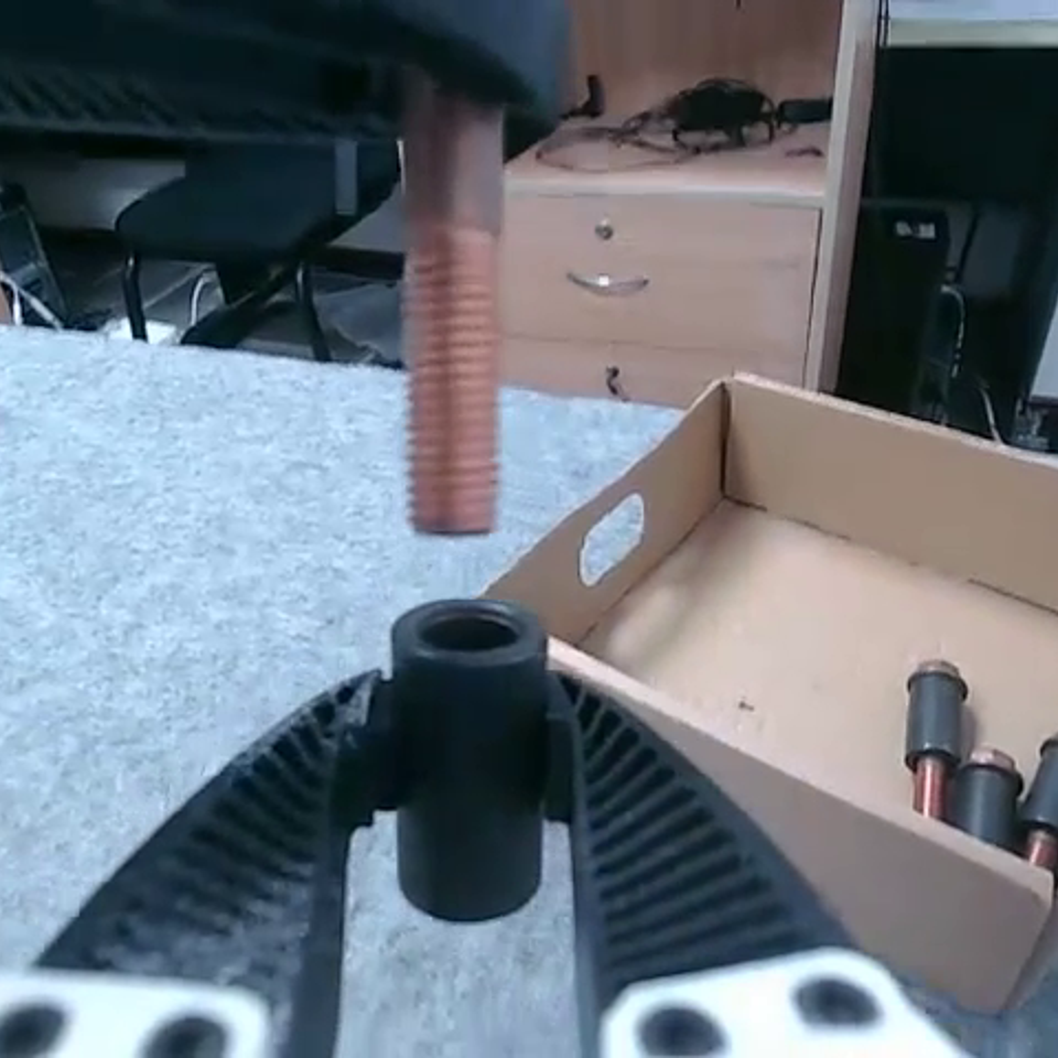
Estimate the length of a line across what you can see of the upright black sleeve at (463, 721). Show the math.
Physical size: about 4.2 cm
Edges: (457, 920), (467, 601)
Size in the image = sqrt((467 - 457)^2 + (920 - 601)^2) = 319 px
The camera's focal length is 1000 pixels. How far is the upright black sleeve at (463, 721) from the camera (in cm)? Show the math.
Distance from the camera = focal length * physical size / size in the image = 1000 * 4.2 / 319 = 13.2 cm
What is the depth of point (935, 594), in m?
0.395
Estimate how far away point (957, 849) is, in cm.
26.7
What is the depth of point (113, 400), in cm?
58.8
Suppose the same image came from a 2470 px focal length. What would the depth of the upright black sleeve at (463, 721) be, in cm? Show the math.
Distance from the camera = focal length * physical size / size in the image = 2470 * 4.2 / 319 = 32.5 cm
